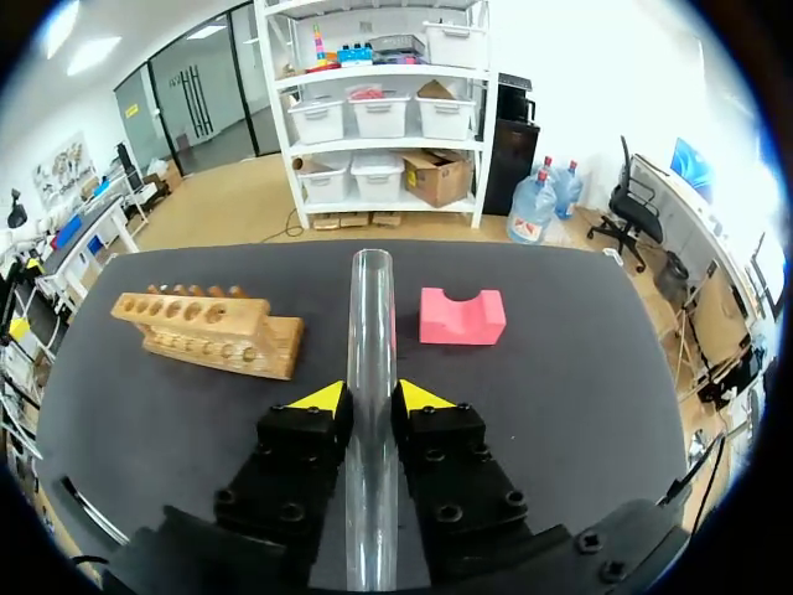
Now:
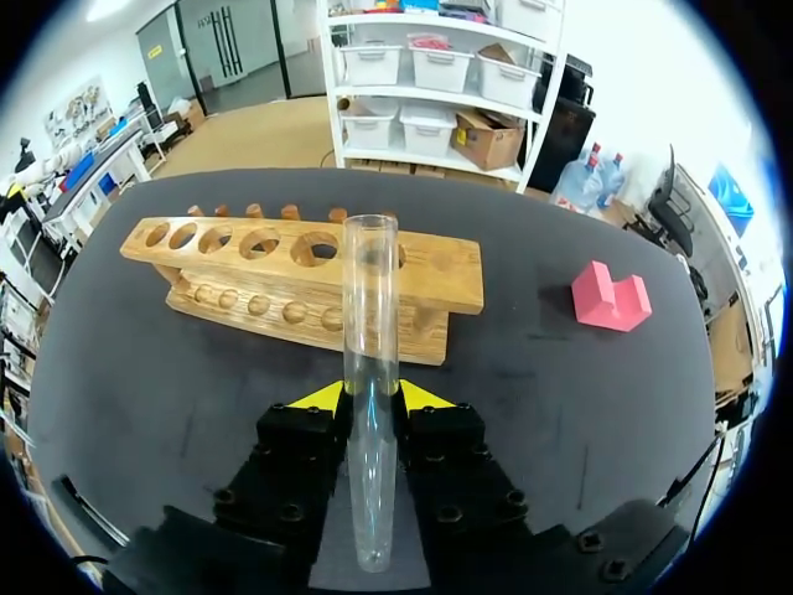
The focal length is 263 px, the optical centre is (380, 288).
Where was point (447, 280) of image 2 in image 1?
[240, 323]
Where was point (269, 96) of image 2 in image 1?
[239, 154]
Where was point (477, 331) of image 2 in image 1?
[319, 357]
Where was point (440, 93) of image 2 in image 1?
[384, 140]
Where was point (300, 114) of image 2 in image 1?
[268, 172]
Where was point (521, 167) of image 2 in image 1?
[474, 197]
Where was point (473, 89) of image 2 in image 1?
[416, 130]
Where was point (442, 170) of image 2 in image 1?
[399, 213]
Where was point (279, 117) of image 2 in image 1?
[249, 175]
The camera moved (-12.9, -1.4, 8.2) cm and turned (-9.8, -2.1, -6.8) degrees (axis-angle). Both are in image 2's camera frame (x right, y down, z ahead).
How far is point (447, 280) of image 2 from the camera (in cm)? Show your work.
In image 1: (240, 323)
Lens distortion: too large to triangulate
Estimated depth ≈ 10.4 cm
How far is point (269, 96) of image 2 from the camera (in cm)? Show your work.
In image 1: (239, 154)
Lens distortion: too large to triangulate
Estimated depth ≈ 252.6 cm
